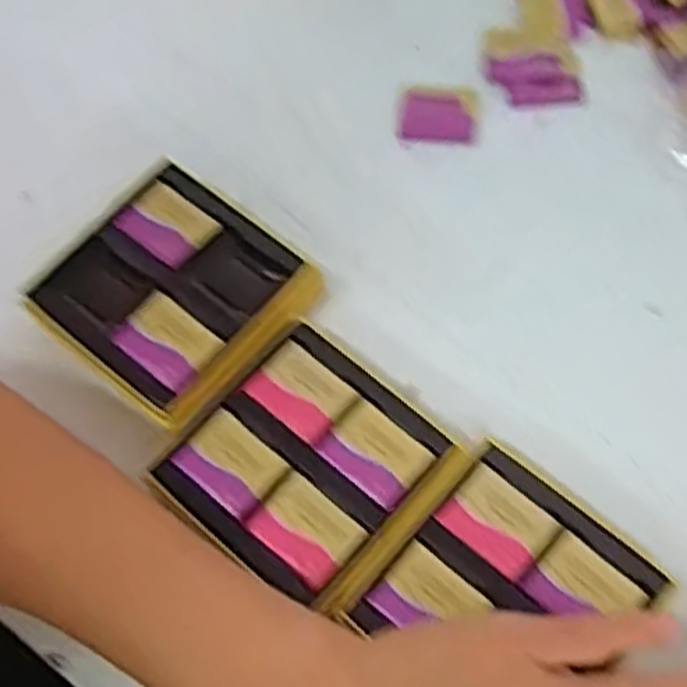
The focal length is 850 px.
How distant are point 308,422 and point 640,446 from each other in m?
0.147

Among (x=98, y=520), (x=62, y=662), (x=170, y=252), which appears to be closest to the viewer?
(x=98, y=520)

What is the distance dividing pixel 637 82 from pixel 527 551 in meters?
0.256

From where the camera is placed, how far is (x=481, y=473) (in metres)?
0.344

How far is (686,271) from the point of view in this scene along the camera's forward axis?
0.399m

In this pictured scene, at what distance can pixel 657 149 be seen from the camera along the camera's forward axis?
41.1cm

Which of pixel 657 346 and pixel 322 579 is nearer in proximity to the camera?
pixel 322 579

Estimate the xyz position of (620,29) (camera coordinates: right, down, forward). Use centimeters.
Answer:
(14.9, -16.9, 45.9)

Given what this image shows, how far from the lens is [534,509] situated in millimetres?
337

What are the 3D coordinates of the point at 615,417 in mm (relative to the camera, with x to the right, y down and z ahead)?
(123, 33, 376)

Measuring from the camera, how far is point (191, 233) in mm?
410

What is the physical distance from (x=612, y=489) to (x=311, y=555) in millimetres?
134

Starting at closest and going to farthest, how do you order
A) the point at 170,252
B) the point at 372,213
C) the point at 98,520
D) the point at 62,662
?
1. the point at 98,520
2. the point at 62,662
3. the point at 170,252
4. the point at 372,213

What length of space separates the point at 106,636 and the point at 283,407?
0.114m

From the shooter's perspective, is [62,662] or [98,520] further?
[62,662]

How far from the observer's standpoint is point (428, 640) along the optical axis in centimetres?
28.5

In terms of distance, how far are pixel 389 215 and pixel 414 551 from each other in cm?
18.4

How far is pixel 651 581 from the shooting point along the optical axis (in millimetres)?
317

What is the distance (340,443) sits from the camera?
0.356m

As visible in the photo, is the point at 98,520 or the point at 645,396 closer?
the point at 98,520

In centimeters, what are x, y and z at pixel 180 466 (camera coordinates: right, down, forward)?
(-6.7, 5.1, 35.6)

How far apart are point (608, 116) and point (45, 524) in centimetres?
32.7

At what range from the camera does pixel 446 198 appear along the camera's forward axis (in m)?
0.439
